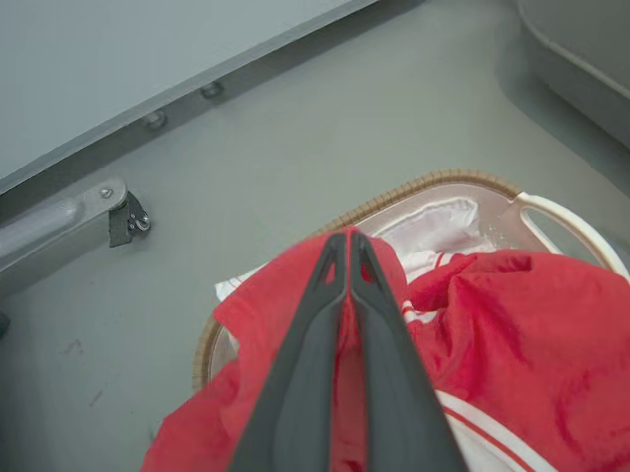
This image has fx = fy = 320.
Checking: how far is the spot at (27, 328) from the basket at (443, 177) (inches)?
approx. 22.4 in

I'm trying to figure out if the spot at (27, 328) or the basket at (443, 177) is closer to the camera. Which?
the basket at (443, 177)

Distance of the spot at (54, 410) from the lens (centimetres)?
approx. 40.4 cm

